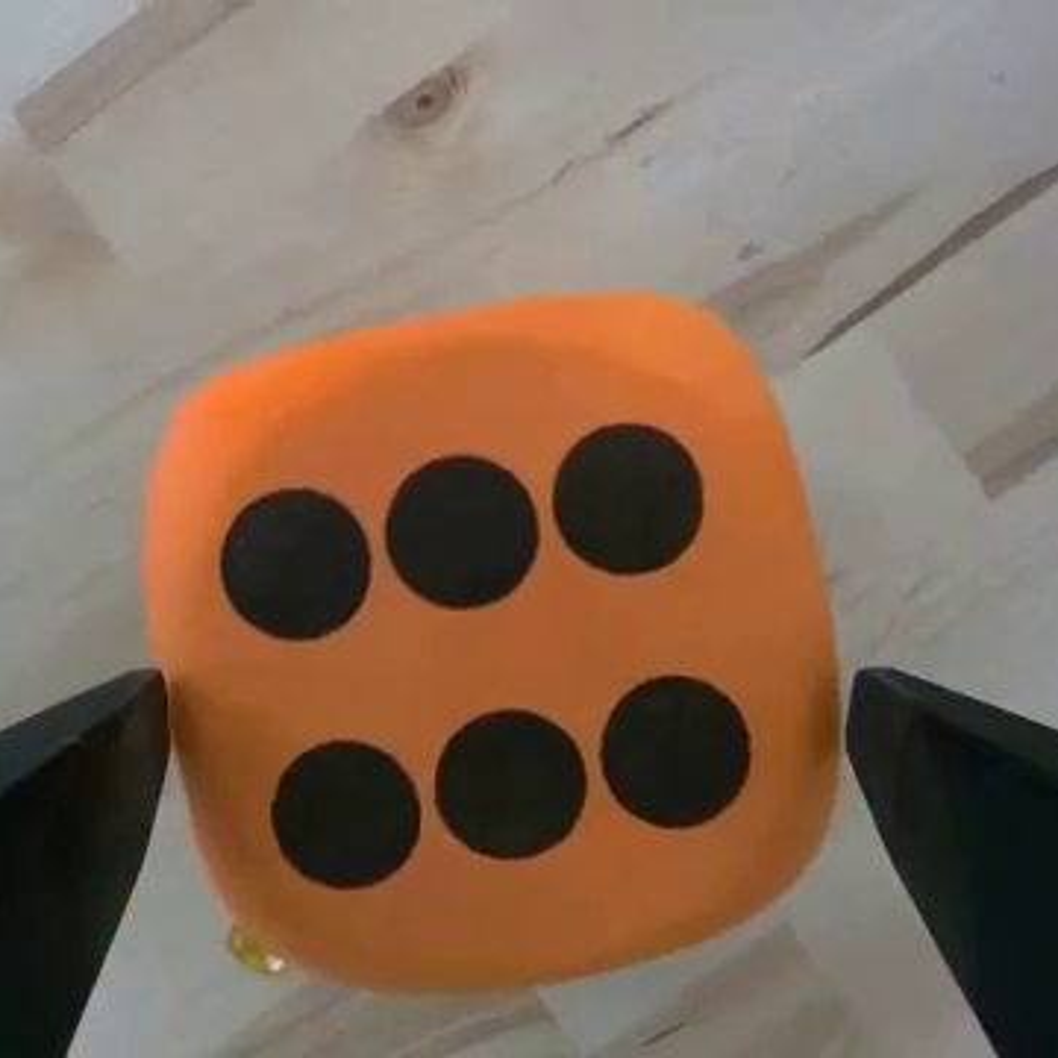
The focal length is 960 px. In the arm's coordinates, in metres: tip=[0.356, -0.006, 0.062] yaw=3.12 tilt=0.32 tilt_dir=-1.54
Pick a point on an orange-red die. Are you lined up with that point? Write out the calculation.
Orange-red die: at (489, 615)
Where the gripper would land: (516, 703)
Offset right in the picture ≈ -0.004 m
Offset up in the picture ≈ 0.010 m
Picture right, in the arm's axes = (cos(yaw), sin(yaw)) = (cos(3.12), sin(3.12)) = (-1.000, 0.022)
Picture up, in the arm's axes = (-sin(yaw), cos(yaw)) = (-0.022, -1.000)
Move = offset right × picture right + offset up × picture up = -0.004 × (-1.000, 0.022) + 0.010 × (-0.022, -1.000) = (0.004, -0.010) m
Goal = tip + move = (0.356, -0.006) + (0.004, -0.010) = (0.360, -0.016) m
Length of the move = √(0.004² + (-0.010)²) = 0.011 m
Lined up (within 0.02 m)? 0.011 < 0.02, so yes
